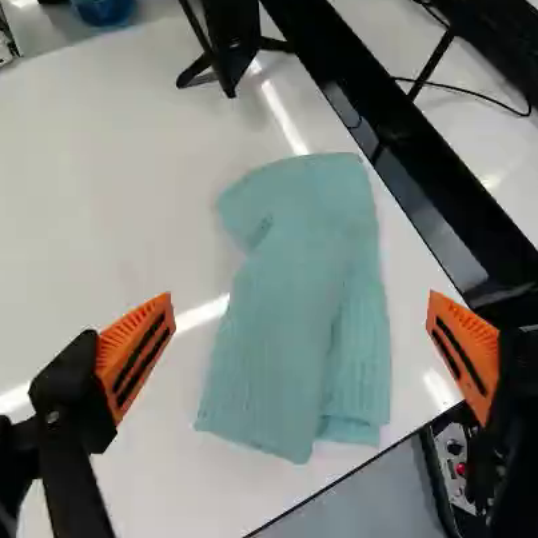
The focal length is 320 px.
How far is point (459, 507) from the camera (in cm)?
76.4
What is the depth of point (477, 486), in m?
0.755
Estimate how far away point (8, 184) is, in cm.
32.7
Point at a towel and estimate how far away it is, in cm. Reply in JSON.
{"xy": [299, 367], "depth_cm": 23.9}
